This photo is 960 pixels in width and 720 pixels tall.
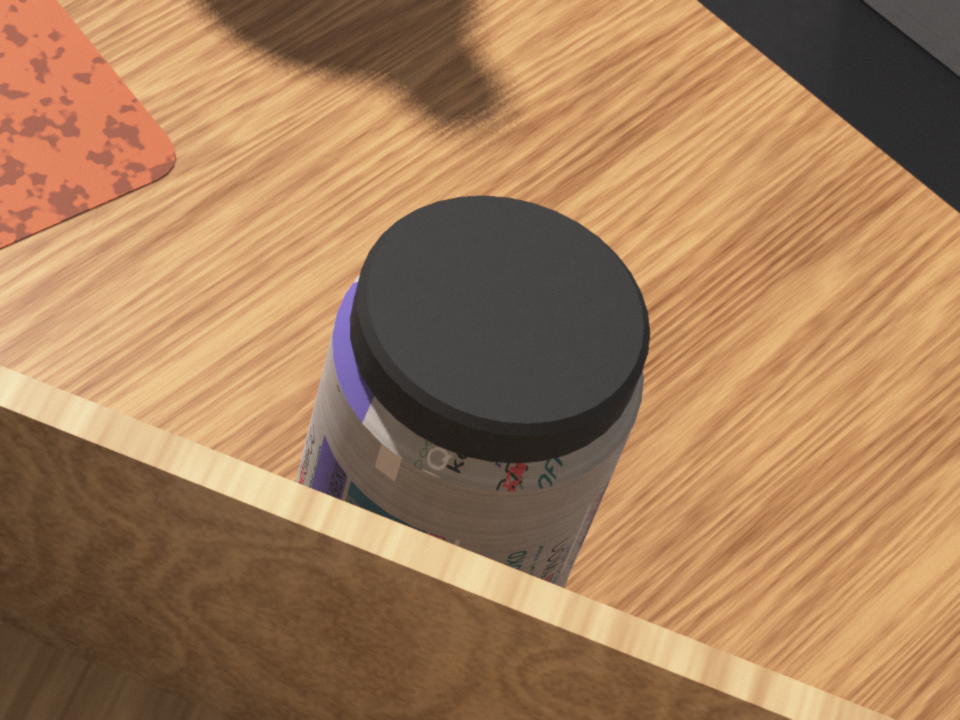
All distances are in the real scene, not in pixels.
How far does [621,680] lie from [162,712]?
106 mm

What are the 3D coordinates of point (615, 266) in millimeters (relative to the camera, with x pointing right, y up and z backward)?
(31, 22, -582)

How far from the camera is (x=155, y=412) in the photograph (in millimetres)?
706

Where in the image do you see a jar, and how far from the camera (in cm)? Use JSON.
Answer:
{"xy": [482, 381], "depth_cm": 55.5}

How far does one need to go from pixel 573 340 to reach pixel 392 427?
0.149 feet

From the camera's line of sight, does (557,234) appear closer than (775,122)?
Yes

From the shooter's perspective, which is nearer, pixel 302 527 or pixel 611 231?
pixel 302 527

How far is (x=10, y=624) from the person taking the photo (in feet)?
1.671

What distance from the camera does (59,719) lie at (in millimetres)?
502

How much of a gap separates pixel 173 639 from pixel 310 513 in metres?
0.059

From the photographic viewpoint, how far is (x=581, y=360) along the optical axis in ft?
1.851

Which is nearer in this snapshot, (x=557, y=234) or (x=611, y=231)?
(x=557, y=234)

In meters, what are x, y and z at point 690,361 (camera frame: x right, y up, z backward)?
(0.063, 0.000, -0.754)

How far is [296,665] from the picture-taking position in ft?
1.591

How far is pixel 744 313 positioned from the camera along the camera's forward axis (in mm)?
769

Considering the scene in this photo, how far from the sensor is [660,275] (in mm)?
771

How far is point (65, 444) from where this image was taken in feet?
1.486

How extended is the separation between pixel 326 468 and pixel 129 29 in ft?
0.804
